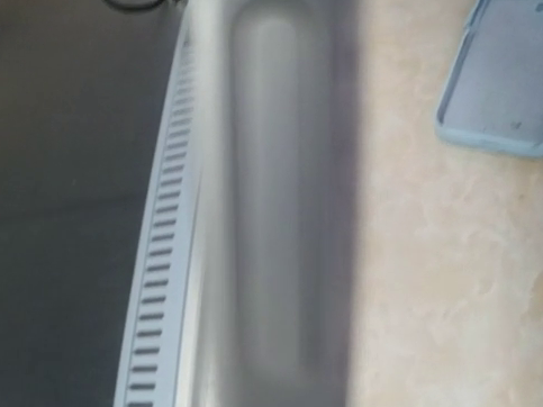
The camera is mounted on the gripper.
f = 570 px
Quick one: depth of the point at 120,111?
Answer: Approximately 452 millimeters
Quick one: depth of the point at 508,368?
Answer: Approximately 255 millimeters
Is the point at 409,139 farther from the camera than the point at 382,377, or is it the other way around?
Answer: The point at 409,139
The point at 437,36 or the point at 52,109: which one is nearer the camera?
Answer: The point at 437,36
